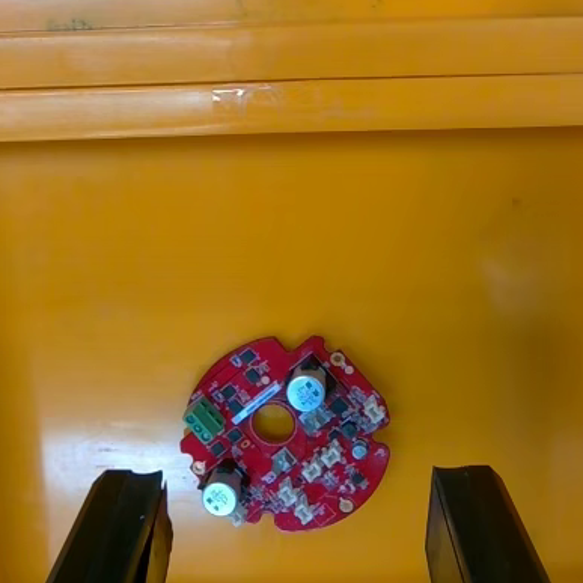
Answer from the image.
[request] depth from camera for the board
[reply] Approximately 0.265 meters.
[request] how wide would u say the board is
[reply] Approximately 0.091 meters.
